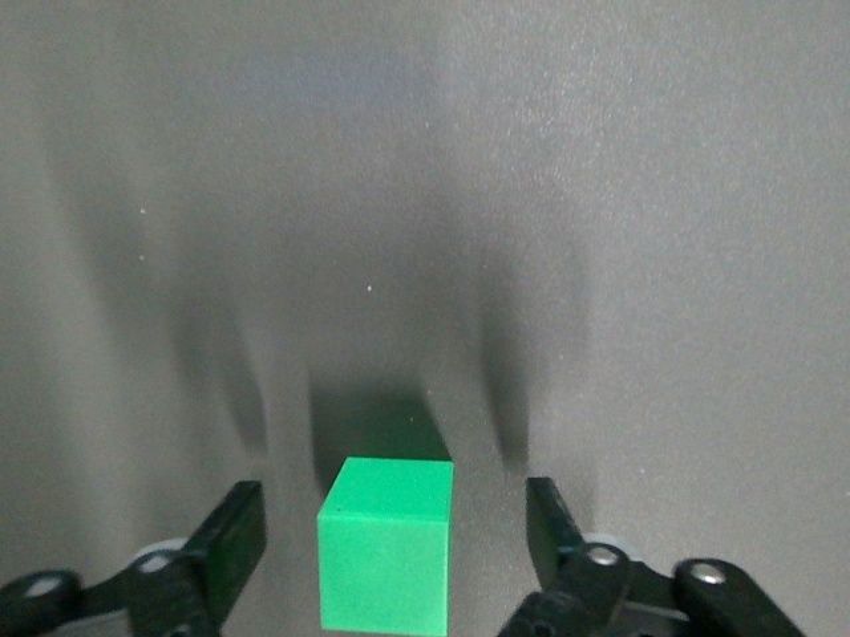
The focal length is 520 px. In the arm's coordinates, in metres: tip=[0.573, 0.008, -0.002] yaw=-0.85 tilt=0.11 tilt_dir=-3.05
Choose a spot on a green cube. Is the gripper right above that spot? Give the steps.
Green cube: at (385, 516)
Where the gripper would land: (396, 518)
Error right in the image ≈ 0.002 m
Error up in the image ≈ 0.017 m
Image right, in the arm's axes = (cos(yaw), sin(yaw)) = (cos(-0.85), sin(-0.85)) = (0.660, -0.751)
Image up, in the arm's axes = (-sin(yaw), cos(yaw)) = (0.751, 0.660)
Move = error right × image right + error up × image up = 0.002 × (0.660, -0.751) + 0.017 × (0.751, 0.660) = (0.014, 0.010) m
Target = tip + move = (0.573, 0.008) + (0.014, 0.010) = (0.587, 0.018) m
Length of the move = √(0.014² + 0.010²) = 0.017 m
Lined up (within 0.02 m)? 0.017 < 0.02, so yes
